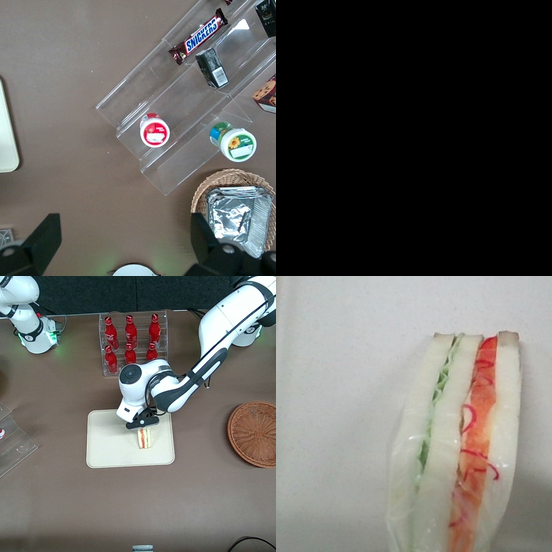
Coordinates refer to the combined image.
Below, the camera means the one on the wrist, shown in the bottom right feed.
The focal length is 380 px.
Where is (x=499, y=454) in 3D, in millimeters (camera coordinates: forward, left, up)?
(136, -31, -15)

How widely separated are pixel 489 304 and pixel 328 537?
0.530 ft

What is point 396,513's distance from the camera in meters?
0.131

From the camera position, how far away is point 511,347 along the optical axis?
0.175 metres

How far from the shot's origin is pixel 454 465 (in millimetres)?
132

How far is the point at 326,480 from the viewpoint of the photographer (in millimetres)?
228

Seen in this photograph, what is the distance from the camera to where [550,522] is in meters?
0.201

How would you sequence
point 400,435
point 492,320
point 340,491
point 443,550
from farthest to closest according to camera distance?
point 340,491
point 492,320
point 400,435
point 443,550

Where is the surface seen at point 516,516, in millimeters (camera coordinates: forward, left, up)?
(205, -57, -57)

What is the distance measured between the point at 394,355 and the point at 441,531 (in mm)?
121

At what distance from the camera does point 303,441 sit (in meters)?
0.231

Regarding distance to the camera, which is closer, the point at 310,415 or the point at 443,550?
the point at 443,550

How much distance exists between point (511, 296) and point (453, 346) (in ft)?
0.164

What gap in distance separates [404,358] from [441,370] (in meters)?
0.054

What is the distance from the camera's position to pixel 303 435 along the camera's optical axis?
0.231 meters

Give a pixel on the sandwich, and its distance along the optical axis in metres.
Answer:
(457, 461), 0.133 metres

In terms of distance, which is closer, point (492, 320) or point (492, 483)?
point (492, 483)

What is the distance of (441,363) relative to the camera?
17.2 centimetres
